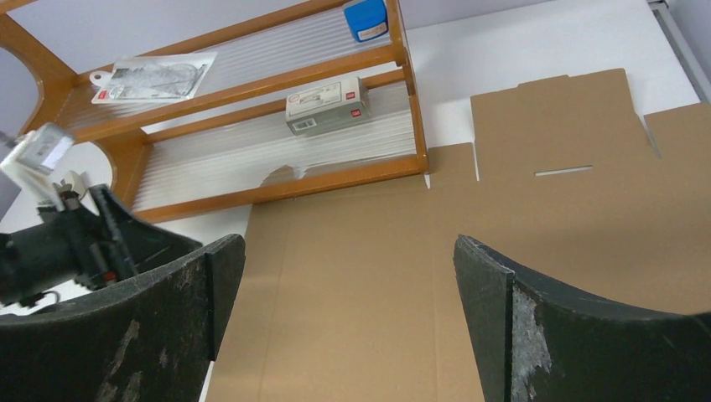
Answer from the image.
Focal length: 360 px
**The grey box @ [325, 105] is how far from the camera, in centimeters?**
Approx. 49.8 cm.

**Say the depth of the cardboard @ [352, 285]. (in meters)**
Approx. 0.409 m.

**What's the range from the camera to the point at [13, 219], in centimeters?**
Approx. 66.1 cm.

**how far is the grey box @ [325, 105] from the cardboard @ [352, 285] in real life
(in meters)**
Approx. 0.245 m.

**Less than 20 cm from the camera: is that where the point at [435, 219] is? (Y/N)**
N.

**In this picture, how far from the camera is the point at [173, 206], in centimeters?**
Approx. 52.8 cm.

